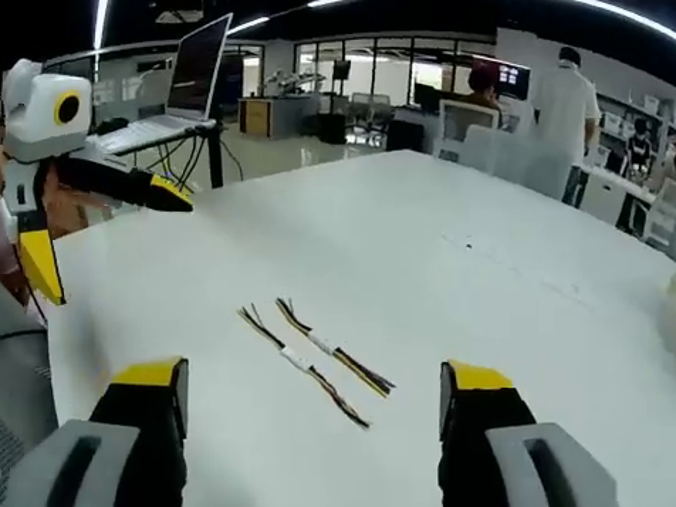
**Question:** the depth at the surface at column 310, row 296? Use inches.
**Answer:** 13.7 in

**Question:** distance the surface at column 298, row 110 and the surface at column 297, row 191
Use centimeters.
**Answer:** 467.9 cm

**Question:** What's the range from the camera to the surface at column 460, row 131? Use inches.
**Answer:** 77.6 in

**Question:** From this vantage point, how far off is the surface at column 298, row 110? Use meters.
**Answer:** 4.677 m

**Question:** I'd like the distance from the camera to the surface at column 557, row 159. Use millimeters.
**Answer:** 828 mm

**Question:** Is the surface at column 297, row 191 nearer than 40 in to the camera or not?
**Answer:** yes

